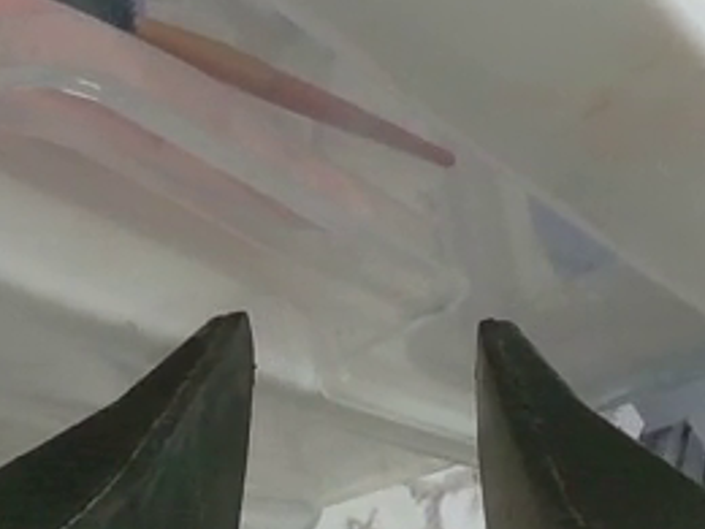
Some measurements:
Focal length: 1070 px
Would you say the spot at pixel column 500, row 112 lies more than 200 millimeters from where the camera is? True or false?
False.
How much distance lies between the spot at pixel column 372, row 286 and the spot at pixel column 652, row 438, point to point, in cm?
52.7 centimeters.
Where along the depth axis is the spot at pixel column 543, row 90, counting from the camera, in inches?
4.4 inches.
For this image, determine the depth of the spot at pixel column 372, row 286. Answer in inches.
6.8 inches.
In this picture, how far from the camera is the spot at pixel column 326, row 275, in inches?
6.6 inches.
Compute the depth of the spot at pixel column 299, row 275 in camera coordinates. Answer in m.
0.166 meters.
